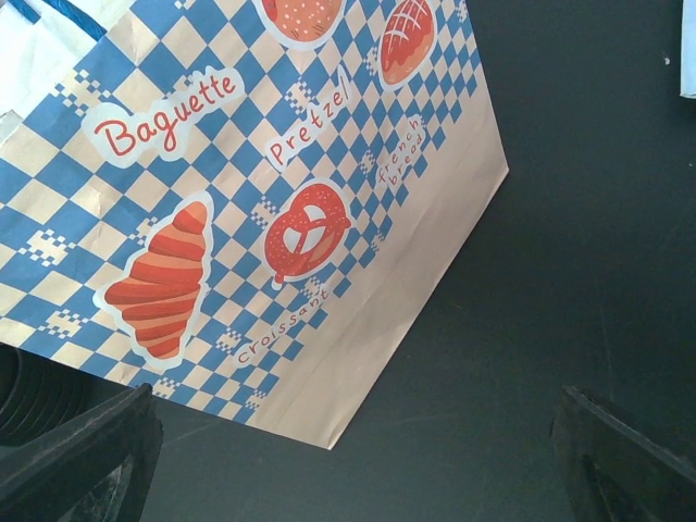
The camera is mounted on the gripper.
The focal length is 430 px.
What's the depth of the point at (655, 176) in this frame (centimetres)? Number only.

33

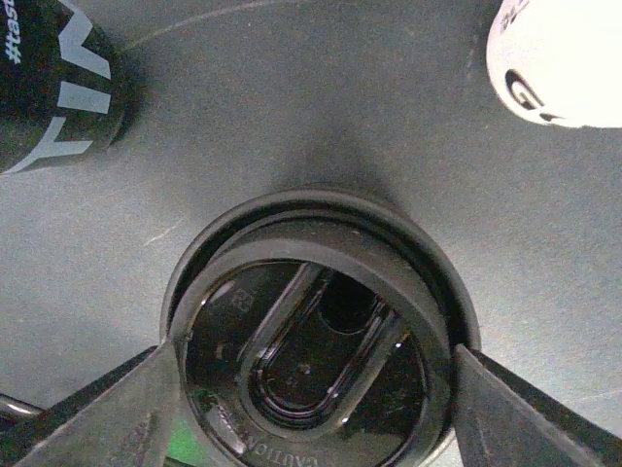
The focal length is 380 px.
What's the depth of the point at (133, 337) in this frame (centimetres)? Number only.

19

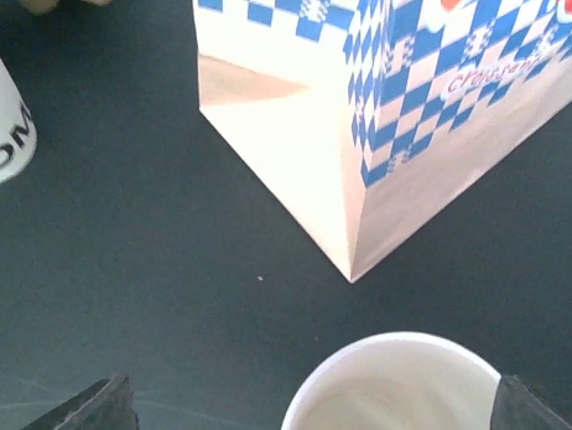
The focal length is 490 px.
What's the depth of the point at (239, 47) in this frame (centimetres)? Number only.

24

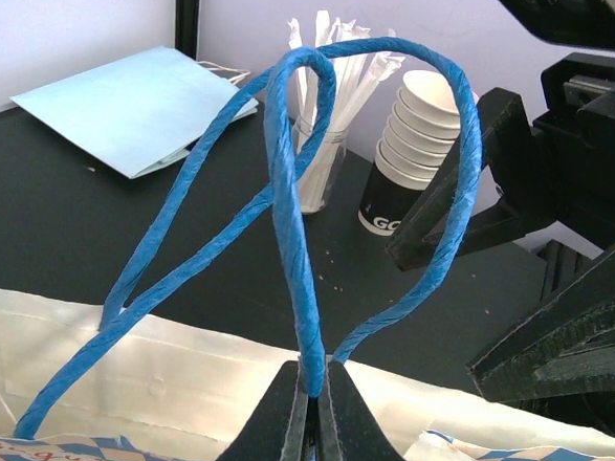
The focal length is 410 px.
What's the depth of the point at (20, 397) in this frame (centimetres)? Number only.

20

